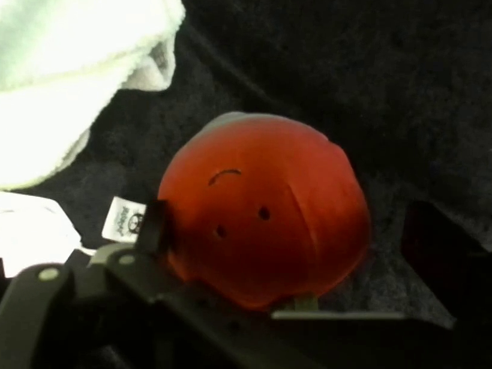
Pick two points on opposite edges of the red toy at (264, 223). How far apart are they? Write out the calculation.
True size ≈ 6.7 cm
Endpoints: (235, 112), (284, 298)
Size in the image = √((284 − 235)² + (298 − 112)²) = 192 px
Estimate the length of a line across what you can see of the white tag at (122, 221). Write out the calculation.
True size ≈ 2.1 cm
Endpoints: (117, 241), (129, 201)
Size in the image = √((129 − 117)² + (241 − 201)²) = 42 px
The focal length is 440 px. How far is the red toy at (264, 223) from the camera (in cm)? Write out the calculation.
Distance from the camera = focal length × true size / size in the image = 440 × 6.7 / 192 = 15.4 cm
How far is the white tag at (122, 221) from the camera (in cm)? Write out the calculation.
Distance from the camera = focal length × true size / size in the image = 440 × 2.1 / 42 = 22.0 cm
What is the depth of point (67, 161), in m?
0.165
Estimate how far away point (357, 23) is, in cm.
19.3
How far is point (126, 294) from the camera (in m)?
0.105
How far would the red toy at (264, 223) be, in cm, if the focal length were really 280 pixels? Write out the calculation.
Distance from the camera = focal length × true size / size in the image = 280 × 6.7 / 192 = 9.8 cm
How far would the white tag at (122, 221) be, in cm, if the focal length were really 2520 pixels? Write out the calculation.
Distance from the camera = focal length × true size / size in the image = 2520 × 2.1 / 42 = 126.0 cm
